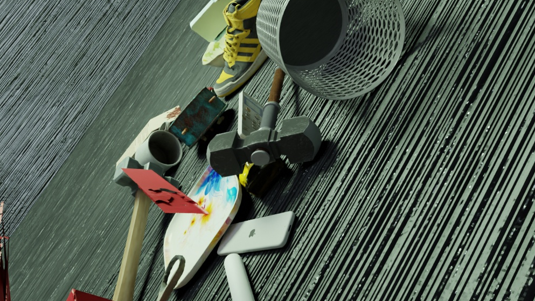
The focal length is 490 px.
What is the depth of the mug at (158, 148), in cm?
107.7
